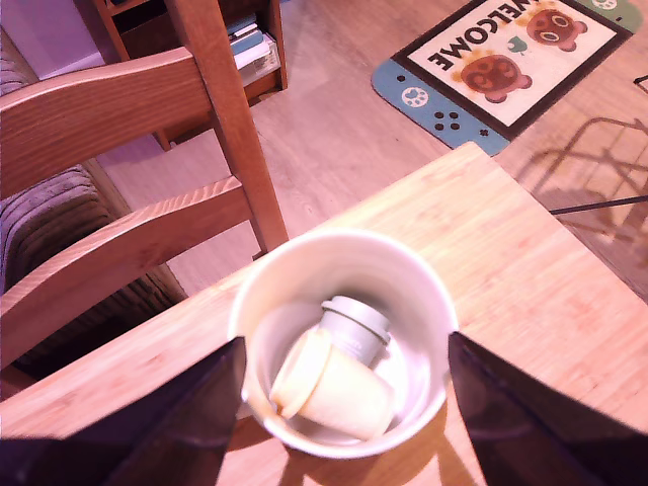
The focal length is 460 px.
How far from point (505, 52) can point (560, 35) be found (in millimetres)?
200

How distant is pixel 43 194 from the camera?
43.4 cm

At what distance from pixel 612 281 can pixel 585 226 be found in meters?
0.990

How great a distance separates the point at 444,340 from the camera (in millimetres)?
163

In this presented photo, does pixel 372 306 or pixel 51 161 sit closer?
pixel 372 306

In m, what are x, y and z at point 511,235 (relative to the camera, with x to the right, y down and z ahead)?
(0.109, -0.007, 0.270)

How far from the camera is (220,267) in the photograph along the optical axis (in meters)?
1.092

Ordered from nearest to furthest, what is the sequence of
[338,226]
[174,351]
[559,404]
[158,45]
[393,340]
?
[559,404]
[393,340]
[174,351]
[338,226]
[158,45]

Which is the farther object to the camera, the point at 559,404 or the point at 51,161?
the point at 51,161

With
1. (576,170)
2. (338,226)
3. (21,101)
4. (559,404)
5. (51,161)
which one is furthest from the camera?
(576,170)

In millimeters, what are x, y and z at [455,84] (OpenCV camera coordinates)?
(374, -477, 1344)

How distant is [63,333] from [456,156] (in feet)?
1.460

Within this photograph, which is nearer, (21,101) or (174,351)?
(174,351)

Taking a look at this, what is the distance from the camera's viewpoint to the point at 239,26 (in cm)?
112.8

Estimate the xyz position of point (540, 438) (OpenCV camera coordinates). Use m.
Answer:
(0.037, 0.033, 0.079)

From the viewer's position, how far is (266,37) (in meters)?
1.194

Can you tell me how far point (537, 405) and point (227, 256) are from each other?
1057 mm

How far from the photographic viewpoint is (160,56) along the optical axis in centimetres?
33.3

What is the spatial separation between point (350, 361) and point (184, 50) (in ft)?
0.900

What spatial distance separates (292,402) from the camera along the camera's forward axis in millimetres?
154

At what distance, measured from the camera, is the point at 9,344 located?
395 millimetres

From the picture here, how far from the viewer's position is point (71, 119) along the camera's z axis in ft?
1.047

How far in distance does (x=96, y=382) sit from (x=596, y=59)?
1621 millimetres
